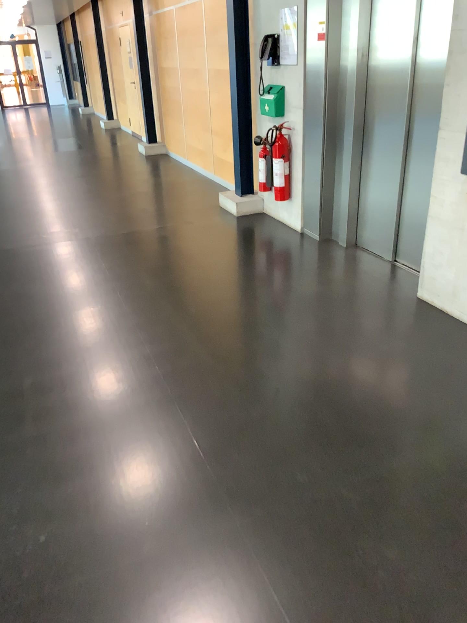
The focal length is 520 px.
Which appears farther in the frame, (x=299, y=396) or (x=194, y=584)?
(x=299, y=396)

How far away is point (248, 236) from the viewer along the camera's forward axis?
184 inches

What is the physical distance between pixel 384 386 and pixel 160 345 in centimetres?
126

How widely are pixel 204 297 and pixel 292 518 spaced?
1.96 metres

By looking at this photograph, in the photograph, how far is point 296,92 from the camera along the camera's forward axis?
4.35m

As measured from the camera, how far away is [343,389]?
2535 millimetres

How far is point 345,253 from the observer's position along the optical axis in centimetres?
425

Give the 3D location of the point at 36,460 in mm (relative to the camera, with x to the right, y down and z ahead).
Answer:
(-823, 651, 2178)

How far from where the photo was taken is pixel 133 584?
5.37ft

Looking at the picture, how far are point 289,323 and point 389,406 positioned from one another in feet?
3.08

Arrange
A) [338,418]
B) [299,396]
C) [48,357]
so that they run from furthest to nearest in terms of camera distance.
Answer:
[48,357] > [299,396] > [338,418]

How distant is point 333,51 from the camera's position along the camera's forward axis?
12.7 feet

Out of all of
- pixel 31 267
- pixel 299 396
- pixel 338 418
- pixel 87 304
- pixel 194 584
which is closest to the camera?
pixel 194 584

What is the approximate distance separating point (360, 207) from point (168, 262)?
1621mm

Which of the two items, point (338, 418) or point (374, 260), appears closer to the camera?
point (338, 418)

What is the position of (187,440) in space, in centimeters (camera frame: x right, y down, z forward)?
(-20, 59, 225)

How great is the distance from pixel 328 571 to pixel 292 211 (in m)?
3.48

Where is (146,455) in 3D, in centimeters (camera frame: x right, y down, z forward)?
(-36, 63, 217)

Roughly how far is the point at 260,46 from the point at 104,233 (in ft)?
7.18

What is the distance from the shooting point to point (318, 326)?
10.3 feet

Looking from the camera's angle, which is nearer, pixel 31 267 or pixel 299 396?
pixel 299 396

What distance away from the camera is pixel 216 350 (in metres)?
2.93

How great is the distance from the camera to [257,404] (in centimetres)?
247
